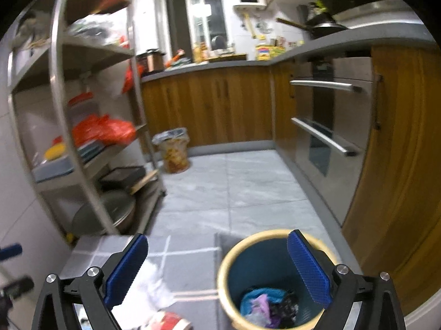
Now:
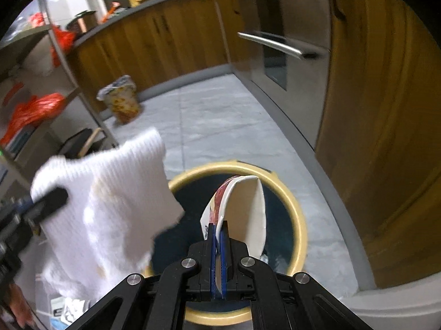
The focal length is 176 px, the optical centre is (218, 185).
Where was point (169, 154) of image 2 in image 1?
[217, 213]
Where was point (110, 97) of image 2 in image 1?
[166, 144]
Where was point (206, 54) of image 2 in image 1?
[255, 127]
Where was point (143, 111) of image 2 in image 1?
[190, 167]
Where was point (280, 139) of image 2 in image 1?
[312, 216]
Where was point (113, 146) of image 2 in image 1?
[162, 192]
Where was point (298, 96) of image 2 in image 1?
[335, 183]
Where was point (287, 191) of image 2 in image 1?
[329, 252]
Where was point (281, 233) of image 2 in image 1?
hidden
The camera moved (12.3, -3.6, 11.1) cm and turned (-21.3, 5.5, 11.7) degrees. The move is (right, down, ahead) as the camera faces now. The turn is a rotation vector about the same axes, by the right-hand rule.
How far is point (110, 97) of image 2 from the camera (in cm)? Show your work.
Match in image 1: (166, 144)
Lens distortion: too large to triangulate
Estimated depth ~ 85.3 cm
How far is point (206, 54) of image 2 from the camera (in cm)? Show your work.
Match in image 1: (255, 127)
Lens distortion: too large to triangulate
Estimated depth ~ 103.0 cm
